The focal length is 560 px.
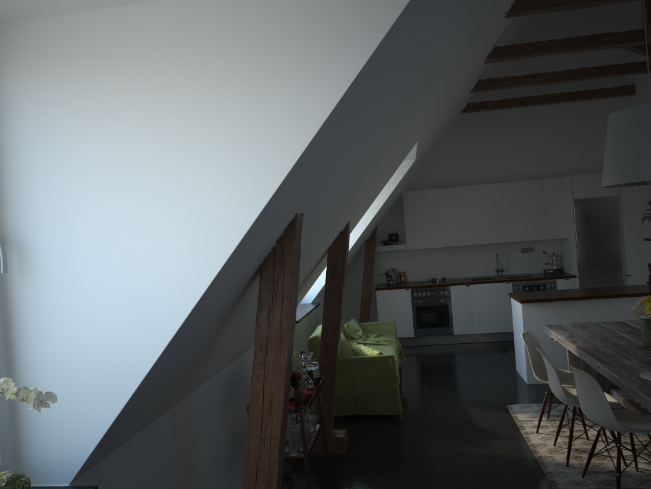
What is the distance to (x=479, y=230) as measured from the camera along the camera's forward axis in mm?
8611

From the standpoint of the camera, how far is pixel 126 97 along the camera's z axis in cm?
192

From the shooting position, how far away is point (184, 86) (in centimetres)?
189

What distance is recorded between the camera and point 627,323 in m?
5.01

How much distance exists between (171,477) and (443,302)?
6199mm

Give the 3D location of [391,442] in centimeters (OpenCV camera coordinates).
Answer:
(55, 165, 470)

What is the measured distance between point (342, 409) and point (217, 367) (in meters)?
2.33

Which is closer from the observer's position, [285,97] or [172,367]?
[285,97]

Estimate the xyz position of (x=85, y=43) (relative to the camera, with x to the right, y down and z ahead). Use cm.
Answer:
(-83, -69, 194)

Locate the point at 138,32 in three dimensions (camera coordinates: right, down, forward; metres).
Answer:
(-0.63, -0.72, 1.91)

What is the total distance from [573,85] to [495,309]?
373 cm

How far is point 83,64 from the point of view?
194 cm

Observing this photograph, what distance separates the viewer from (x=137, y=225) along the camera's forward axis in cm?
193

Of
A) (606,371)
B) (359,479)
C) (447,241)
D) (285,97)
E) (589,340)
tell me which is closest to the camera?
(285,97)

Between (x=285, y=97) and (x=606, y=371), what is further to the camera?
(x=606, y=371)

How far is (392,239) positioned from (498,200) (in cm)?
173

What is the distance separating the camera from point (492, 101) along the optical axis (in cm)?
856

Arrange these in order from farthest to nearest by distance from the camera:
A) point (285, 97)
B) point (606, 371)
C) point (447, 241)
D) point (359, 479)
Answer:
point (447, 241), point (359, 479), point (606, 371), point (285, 97)

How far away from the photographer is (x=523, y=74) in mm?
8911

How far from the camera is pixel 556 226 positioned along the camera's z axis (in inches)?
333

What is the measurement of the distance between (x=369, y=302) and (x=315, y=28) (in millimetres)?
7120

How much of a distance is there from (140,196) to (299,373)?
2248mm

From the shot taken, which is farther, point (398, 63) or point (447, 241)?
point (447, 241)
